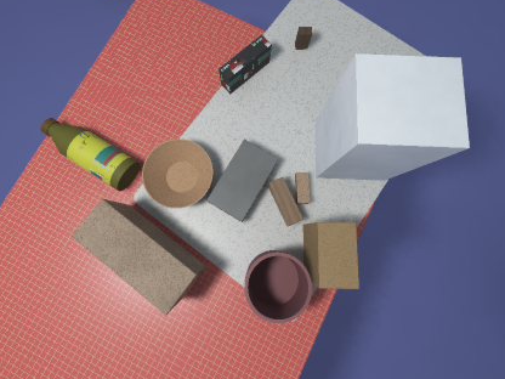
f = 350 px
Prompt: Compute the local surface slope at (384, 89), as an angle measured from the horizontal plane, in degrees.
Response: around 0°

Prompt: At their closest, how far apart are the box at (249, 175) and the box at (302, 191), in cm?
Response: around 3.7 cm

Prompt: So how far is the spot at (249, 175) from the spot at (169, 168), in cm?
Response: around 14.7 cm

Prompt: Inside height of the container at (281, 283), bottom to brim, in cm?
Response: around 8.8 cm

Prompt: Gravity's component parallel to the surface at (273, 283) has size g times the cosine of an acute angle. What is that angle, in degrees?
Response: around 90°

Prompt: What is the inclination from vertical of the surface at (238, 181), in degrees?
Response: around 90°

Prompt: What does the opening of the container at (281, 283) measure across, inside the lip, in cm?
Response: around 8.5 cm

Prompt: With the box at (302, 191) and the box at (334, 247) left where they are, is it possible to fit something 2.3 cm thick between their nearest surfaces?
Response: yep

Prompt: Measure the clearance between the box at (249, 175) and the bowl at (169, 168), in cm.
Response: around 0.9 cm

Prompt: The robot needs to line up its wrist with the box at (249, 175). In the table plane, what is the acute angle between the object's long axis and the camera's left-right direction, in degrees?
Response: around 60°

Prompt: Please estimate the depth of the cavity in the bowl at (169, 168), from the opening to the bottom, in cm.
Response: around 4.1 cm

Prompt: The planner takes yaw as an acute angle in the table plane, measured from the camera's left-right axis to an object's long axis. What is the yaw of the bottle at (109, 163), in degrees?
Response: around 31°

